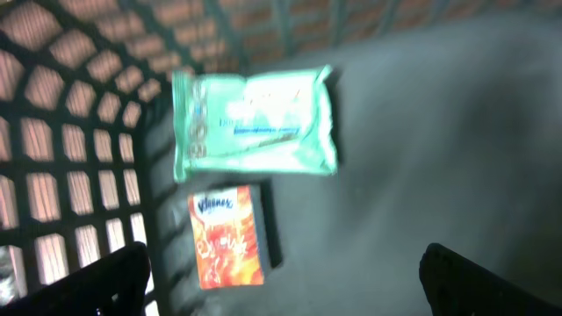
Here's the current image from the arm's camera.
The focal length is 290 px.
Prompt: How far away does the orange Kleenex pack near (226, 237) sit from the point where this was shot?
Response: Relative to the camera, the orange Kleenex pack near (226, 237) sits at a depth of 212 mm.

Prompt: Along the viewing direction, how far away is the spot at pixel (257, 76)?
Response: The spot at pixel (257, 76) has a depth from the camera of 238 mm.

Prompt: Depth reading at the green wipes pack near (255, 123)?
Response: The estimated depth of the green wipes pack near (255, 123) from the camera is 212 mm.

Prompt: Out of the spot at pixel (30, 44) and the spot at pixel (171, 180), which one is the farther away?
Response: In terms of distance to the camera, between the spot at pixel (30, 44) and the spot at pixel (171, 180) the larger belongs to the spot at pixel (171, 180).

